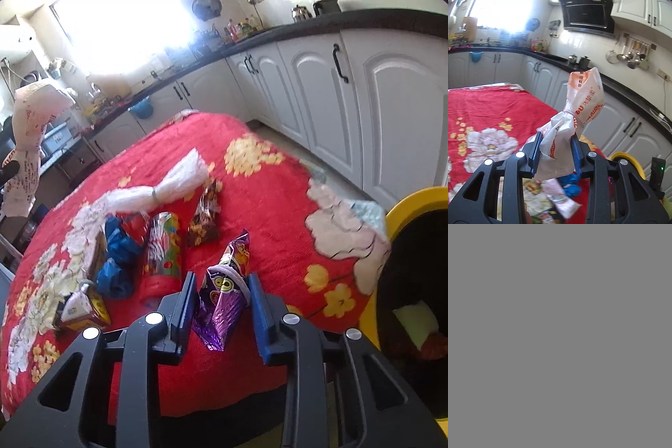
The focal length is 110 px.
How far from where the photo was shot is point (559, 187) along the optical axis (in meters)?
0.19

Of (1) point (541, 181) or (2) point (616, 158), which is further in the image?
(2) point (616, 158)

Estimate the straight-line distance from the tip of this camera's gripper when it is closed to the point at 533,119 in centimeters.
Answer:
28.4

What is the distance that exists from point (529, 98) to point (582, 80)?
42.1cm

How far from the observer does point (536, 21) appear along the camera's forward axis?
148.8cm

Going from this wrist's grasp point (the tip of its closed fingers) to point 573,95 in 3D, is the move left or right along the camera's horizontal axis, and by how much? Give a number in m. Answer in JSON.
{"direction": "right", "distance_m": 0.024}

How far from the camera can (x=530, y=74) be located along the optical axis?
1.36m

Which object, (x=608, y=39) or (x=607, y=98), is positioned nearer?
(x=607, y=98)

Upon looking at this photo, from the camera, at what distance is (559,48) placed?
1.60 meters

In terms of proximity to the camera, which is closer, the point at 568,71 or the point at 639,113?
the point at 639,113

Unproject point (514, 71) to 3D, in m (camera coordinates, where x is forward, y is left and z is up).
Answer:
(1.448, 0.690, 0.623)

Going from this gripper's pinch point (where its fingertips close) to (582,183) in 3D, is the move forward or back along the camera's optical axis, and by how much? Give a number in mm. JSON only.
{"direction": "forward", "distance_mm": 103}

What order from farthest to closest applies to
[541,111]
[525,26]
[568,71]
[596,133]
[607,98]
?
1. [525,26]
2. [568,71]
3. [596,133]
4. [607,98]
5. [541,111]

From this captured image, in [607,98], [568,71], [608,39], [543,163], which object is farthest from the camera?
[608,39]

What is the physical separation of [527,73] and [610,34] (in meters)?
1.25

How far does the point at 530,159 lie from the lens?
0.238ft

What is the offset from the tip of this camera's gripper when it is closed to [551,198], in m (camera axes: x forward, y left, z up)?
(0.039, 0.009, -0.152)

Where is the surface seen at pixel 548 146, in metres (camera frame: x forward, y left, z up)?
(0.102, 0.011, -0.035)

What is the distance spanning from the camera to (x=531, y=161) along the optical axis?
72mm

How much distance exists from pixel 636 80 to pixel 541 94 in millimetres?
1134

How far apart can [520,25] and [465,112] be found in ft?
6.68

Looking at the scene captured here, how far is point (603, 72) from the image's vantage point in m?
1.21

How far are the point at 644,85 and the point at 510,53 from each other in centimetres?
177.7

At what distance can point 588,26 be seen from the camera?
1059mm

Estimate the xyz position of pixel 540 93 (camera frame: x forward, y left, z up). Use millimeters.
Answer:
(1250, 232, 221)

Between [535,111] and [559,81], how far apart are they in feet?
2.12

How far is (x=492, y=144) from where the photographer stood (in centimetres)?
23.9
